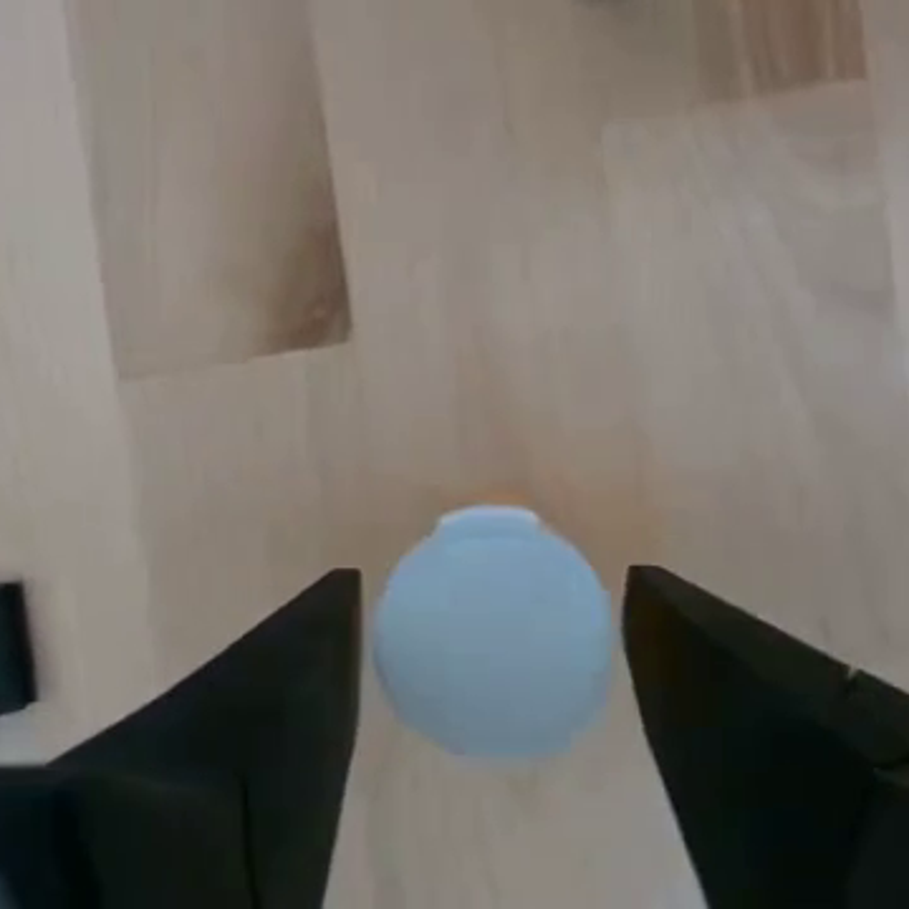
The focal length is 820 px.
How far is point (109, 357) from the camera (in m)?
0.153
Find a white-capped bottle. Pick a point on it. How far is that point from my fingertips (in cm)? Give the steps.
Where the fingertips would meet: pixel (493, 597), depth ≈ 10.9 cm
White-capped bottle: pixel (491, 629), depth ≈ 8.3 cm
Forward = object depth − fingertip depth = 8.3 − 10.9 = -2.6 cm
Right of the fingertips ≈ -0.3 cm
Down from the fingertips ≈ -0.1 cm
Straight-line distance = √(forward² + right² + down²) = √((-2.6)² + (-0.3)² + (-0.1)²) = 2.6 cm
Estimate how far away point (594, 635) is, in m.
0.083
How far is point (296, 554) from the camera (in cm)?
14.9
